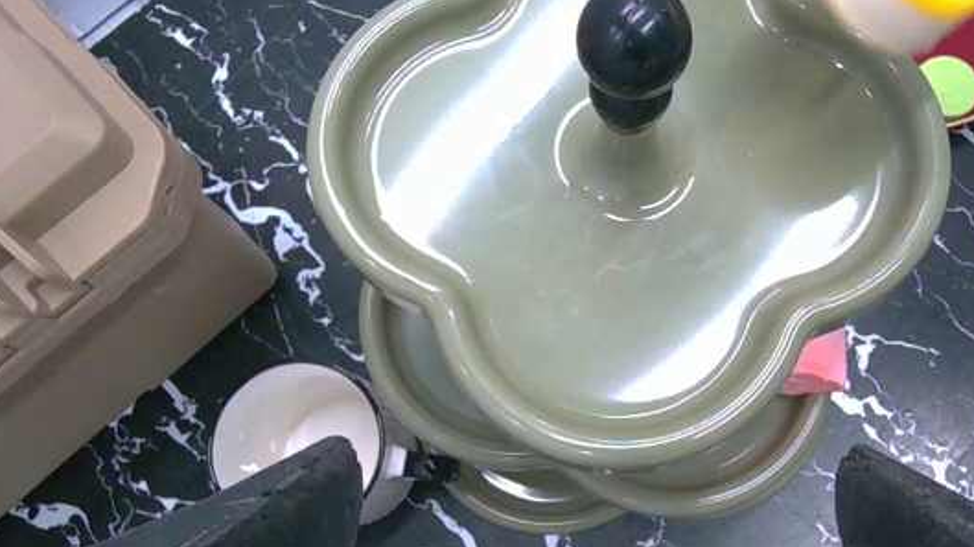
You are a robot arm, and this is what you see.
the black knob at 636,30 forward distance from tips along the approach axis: 10.0 cm.
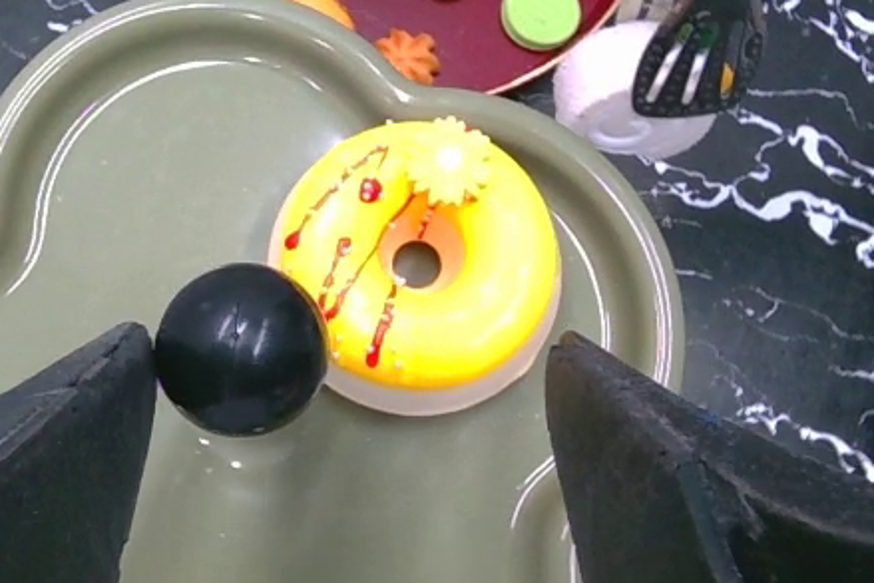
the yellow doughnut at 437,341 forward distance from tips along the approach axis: 1.9 cm.
